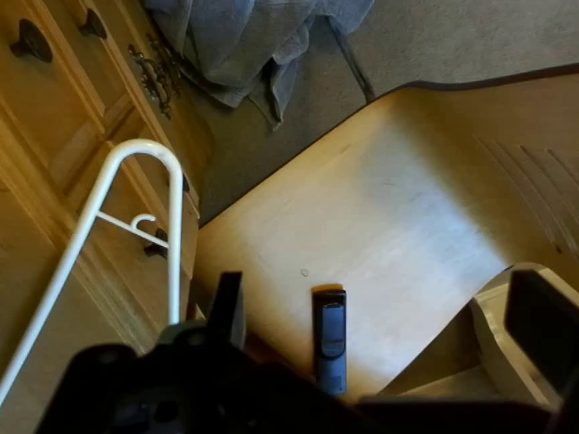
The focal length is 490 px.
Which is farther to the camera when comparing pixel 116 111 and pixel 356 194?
pixel 356 194

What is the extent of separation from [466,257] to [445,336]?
67.5 cm

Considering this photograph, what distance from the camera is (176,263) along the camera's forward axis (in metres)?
0.32

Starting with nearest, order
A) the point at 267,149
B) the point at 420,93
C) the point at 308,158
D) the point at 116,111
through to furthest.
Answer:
the point at 116,111 < the point at 420,93 < the point at 308,158 < the point at 267,149

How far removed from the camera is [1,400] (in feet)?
1.15

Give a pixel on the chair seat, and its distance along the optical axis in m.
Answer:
(377,204), 0.725 m

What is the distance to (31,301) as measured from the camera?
0.33m

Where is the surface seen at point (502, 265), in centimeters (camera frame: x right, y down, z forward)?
(33.7, 7.8, 77.8)

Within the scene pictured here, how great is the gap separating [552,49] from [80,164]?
40.40 inches

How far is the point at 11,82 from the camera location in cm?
32.7

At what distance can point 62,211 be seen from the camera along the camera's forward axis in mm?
306

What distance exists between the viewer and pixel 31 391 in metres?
0.36

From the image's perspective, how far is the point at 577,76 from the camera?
0.32 metres

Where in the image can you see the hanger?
(175,273)

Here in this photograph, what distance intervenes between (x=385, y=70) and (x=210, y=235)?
1.848 ft

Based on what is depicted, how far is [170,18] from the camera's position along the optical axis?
83.3 cm

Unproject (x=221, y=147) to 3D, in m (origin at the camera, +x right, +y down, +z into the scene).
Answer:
(-0.145, -0.147, 1.043)

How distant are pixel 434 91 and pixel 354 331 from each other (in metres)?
0.42

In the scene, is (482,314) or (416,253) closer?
(416,253)
